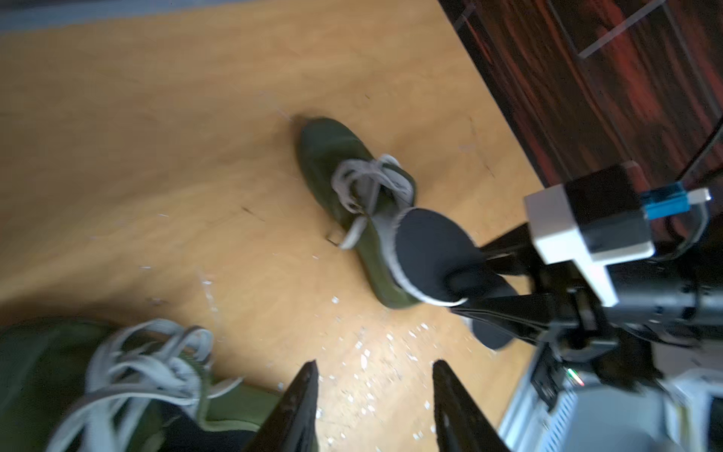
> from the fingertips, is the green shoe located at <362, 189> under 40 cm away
Yes
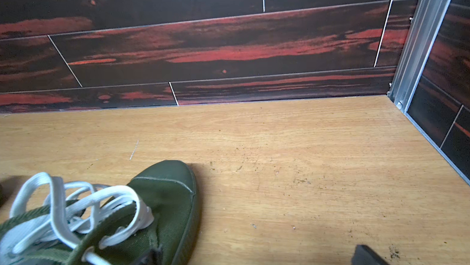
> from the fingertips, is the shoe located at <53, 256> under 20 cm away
Yes
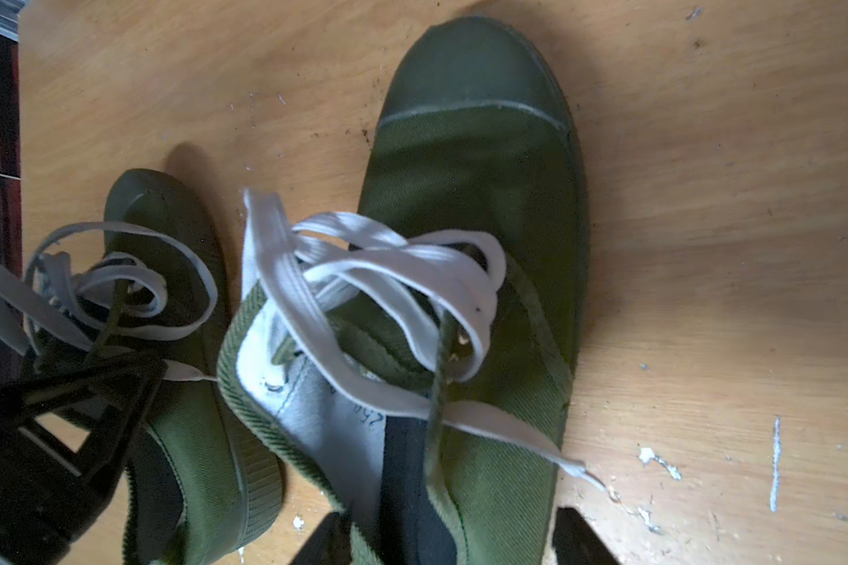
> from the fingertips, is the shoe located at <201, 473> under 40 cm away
Yes
